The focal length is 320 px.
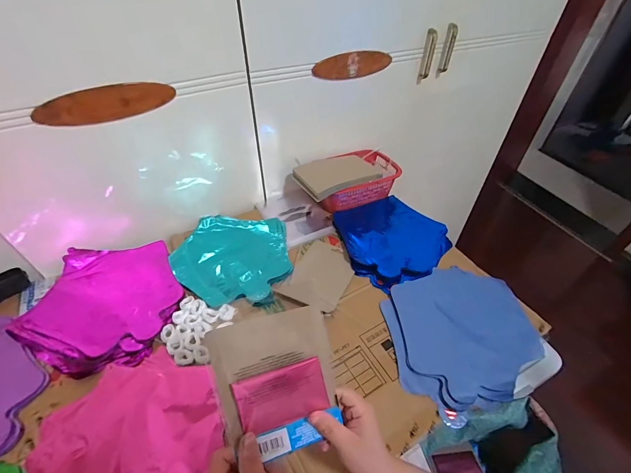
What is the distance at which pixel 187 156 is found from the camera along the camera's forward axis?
677mm

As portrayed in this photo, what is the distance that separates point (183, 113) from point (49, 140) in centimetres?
20.8

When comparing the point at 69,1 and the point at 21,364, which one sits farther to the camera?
the point at 69,1

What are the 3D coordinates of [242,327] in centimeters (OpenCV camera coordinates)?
(-7.5, 9.6, 34.1)

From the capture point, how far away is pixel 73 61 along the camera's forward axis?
1.909ft

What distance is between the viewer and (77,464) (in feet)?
1.347

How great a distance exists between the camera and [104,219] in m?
0.626

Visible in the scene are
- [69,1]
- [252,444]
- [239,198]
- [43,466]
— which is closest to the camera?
[252,444]

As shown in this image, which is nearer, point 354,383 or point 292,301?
point 354,383

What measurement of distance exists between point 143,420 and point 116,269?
31.0cm

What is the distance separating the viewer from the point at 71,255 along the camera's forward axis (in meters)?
0.646

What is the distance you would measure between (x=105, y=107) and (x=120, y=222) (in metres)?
0.212

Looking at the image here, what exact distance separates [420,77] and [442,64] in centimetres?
7.1

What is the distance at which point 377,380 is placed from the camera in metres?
0.493

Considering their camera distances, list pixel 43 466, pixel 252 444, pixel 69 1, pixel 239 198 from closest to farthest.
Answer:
pixel 252 444
pixel 43 466
pixel 69 1
pixel 239 198

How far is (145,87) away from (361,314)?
0.517m

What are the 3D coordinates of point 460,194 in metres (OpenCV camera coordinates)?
(0.634, -0.176, 1.371)

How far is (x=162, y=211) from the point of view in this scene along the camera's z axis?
697 mm

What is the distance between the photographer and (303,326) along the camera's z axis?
1.130 feet

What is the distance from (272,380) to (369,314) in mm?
290

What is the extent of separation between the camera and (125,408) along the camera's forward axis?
0.455 metres

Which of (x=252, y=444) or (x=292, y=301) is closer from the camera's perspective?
(x=252, y=444)

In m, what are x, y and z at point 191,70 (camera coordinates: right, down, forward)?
(-0.232, -0.312, 0.647)
